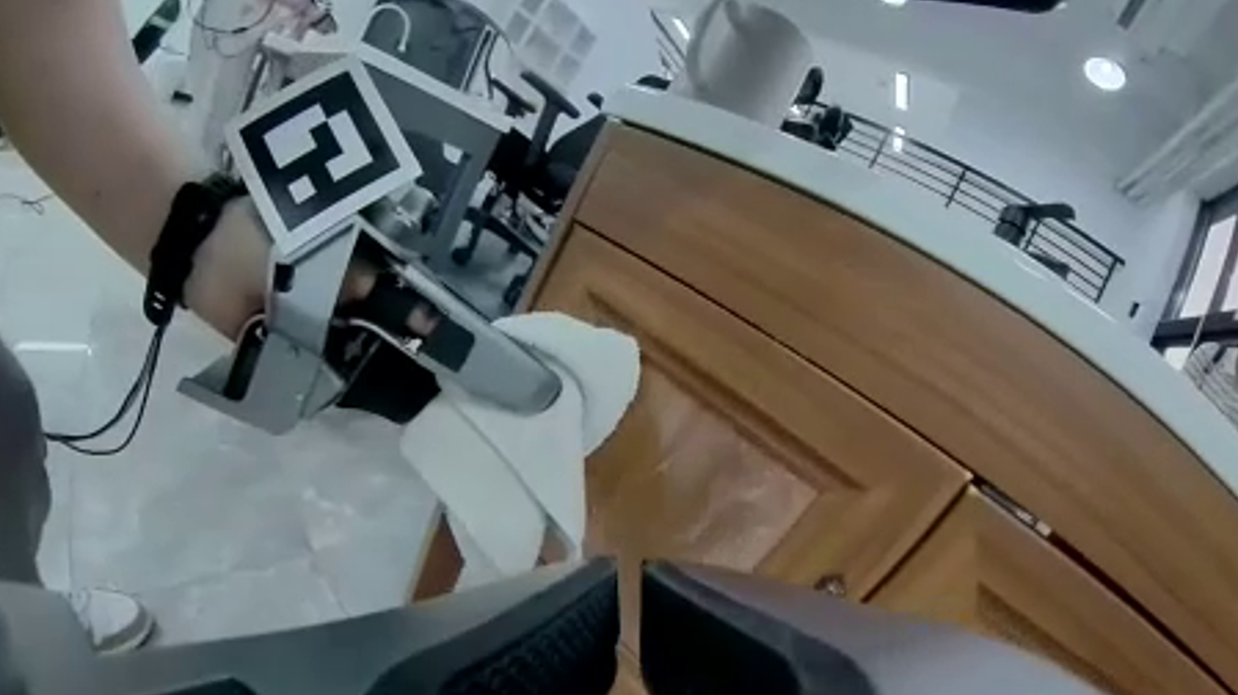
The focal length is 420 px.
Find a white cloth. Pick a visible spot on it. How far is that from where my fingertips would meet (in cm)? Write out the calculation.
Where the fingertips would meet: pixel (605, 541), depth ≈ 10.7 cm
White cloth: pixel (505, 478), depth ≈ 21.1 cm
Forward = object depth − fingertip depth = 21.1 − 10.7 = 10.4 cm
Right of the fingertips ≈ -6.0 cm
Down from the fingertips ≈ 1.8 cm
Total distance = √(forward² + right² + down²) = √(10.4² + (-6.0)² + 1.8²) = 12.1 cm
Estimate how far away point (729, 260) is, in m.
0.23
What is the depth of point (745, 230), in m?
0.23
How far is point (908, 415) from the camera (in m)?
0.18
